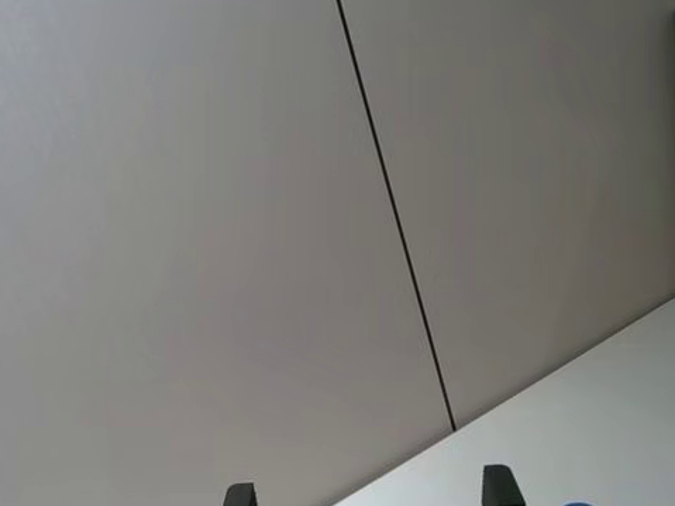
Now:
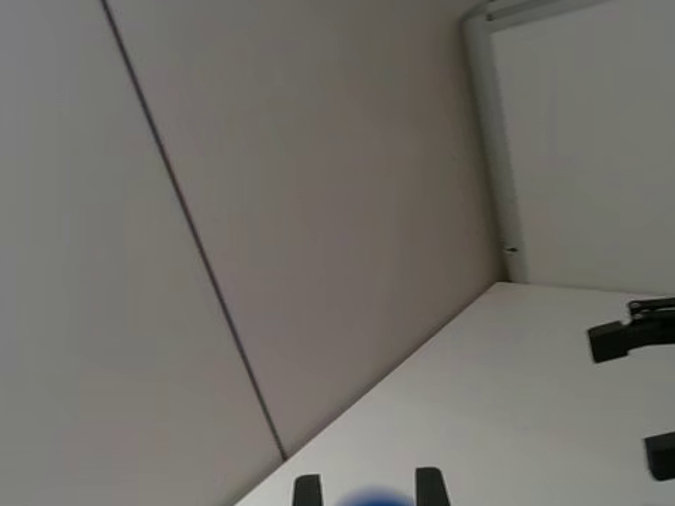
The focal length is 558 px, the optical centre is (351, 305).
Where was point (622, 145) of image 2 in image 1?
out of view
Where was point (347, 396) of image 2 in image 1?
[518, 382]
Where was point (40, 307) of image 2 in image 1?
[270, 267]
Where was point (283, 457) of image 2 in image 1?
[453, 428]
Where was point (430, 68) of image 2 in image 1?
[634, 63]
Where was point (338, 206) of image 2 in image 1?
[527, 198]
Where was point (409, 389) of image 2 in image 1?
[582, 382]
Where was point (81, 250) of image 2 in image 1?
[304, 222]
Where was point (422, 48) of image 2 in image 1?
[626, 43]
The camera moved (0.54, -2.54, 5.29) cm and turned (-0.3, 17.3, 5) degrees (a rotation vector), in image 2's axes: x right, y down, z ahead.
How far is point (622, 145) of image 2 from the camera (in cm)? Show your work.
In image 1: out of view, so can't triangulate
Estimated depth ≈ 61.6 cm
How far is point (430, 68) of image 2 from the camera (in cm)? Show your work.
In image 1: (634, 63)
Lens distortion: small
Corrected for the turn = (634, 63) rotated by (0.3, -17.3, -5) degrees = (426, 67)
Disparity in x = 426 - 430 = -4 px, too small to triangulate
Estimated depth ≈ 66.6 cm
